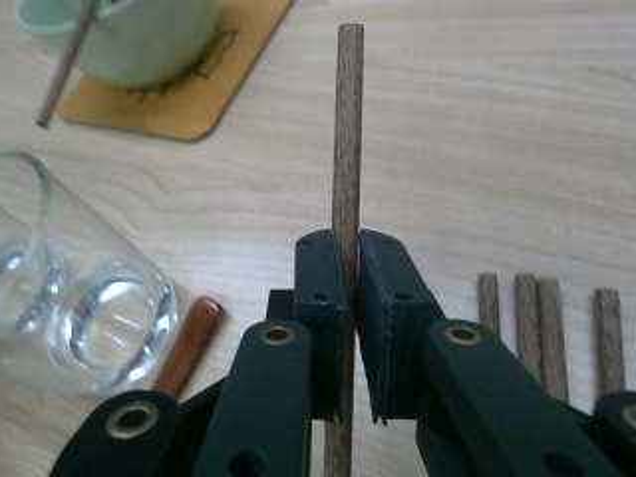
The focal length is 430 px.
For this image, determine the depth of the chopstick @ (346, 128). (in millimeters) The chopstick @ (346, 128) lies at roughly 97 mm from the camera.
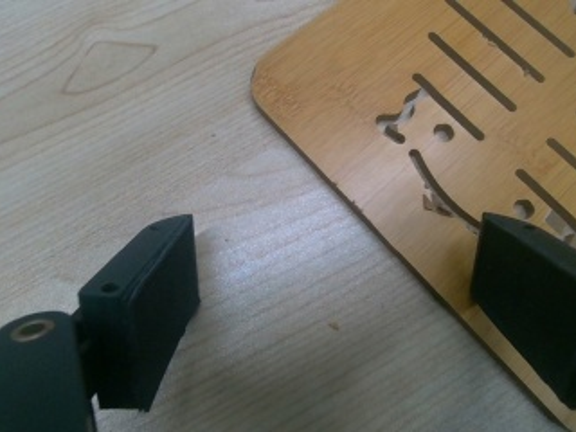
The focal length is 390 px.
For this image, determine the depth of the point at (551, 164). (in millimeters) The point at (551, 164) lies at roughly 113 mm from the camera.
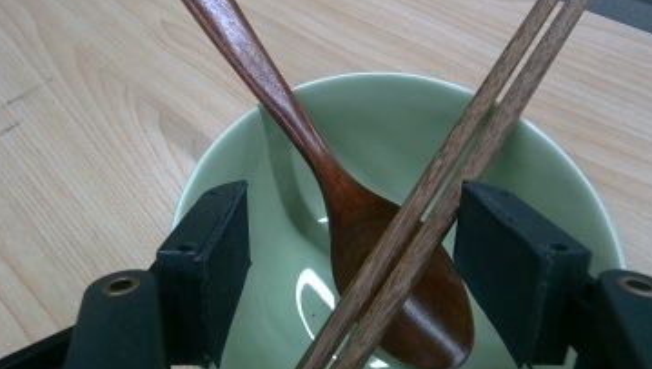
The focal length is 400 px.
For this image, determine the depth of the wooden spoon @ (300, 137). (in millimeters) The wooden spoon @ (300, 137) lies at roughly 131 mm from the camera.
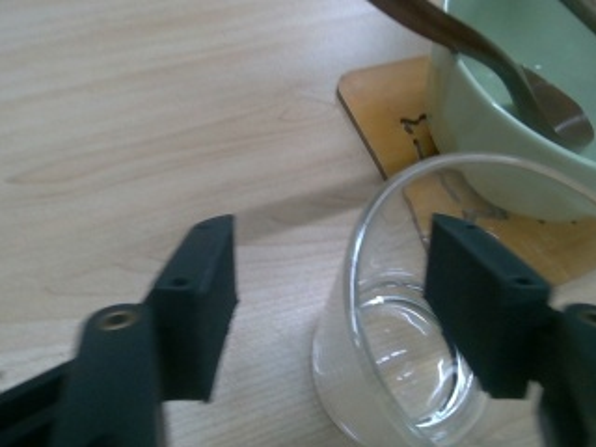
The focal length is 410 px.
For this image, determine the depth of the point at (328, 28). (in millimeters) The point at (328, 28) lies at roughly 237 mm from the camera.
